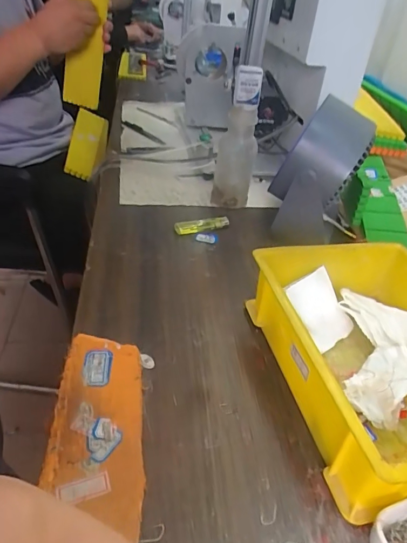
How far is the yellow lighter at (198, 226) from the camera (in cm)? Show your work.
Opposite edges: (174, 230), (229, 222)
True size ≈ 7.9 cm
Size in the image = √((229 - 174)² + (230 - 222)²) = 56 px
Focal length ≈ 420 px
Distance from the camera = focal length · true size / size in the image = 420 · 7.9 / 56 = 59.2 cm
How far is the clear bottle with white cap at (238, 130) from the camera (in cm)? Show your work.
Opposite edges: (249, 65), (229, 208)
True size ≈ 21.0 cm
Size in the image = √((249 - 229)² + (208 - 65)²) = 144 px
Distance from the camera = focal length · true size / size in the image = 420 · 21.0 / 144 = 61.2 cm
